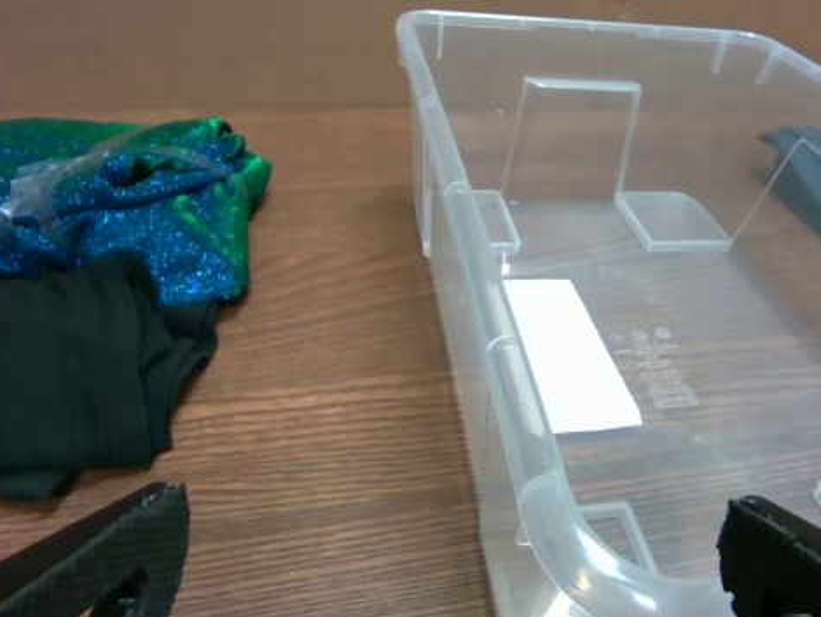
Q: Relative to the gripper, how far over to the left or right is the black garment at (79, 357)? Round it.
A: 7 inches to the left
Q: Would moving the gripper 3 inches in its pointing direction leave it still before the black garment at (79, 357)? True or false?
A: true
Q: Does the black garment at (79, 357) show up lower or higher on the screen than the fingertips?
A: higher
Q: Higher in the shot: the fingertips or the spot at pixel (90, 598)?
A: the fingertips
